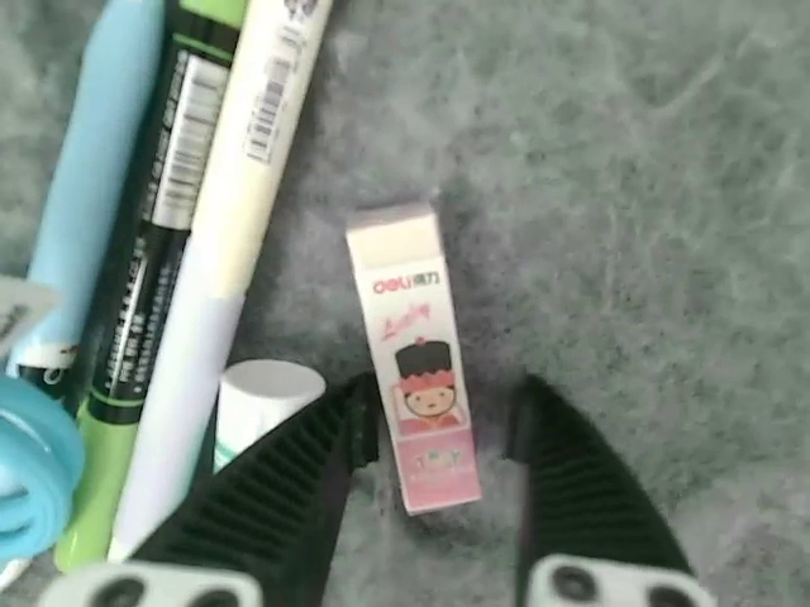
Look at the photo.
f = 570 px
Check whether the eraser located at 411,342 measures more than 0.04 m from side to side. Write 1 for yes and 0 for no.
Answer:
0
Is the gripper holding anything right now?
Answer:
No, its fingers are open around a small pink and white item.
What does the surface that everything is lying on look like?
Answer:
It is a mottled grey-green surface that looks a bit like stone.
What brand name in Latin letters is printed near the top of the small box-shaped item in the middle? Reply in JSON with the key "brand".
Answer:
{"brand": "deli"}
